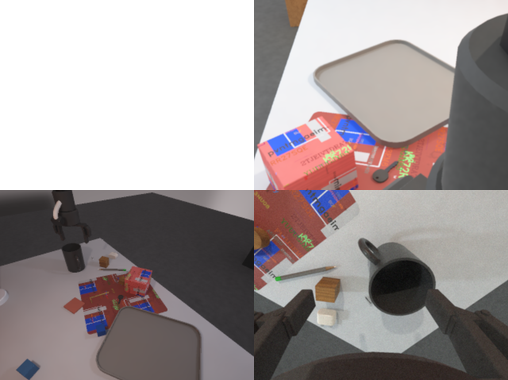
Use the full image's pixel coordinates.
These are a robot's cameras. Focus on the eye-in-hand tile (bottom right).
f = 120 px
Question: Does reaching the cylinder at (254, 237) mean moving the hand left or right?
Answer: Left for the cylinder at (254, 237).

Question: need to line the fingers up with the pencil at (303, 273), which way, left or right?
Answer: It's left for the pencil at (303, 273).

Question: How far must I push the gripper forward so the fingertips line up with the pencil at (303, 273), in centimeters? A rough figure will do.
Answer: Around 15 cm to go.

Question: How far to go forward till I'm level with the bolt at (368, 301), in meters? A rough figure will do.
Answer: 0.15 m from the fingertips.

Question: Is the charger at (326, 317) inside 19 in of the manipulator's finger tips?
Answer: Yes.

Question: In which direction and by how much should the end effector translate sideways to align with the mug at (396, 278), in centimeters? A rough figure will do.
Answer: 6 cm right, more or less.

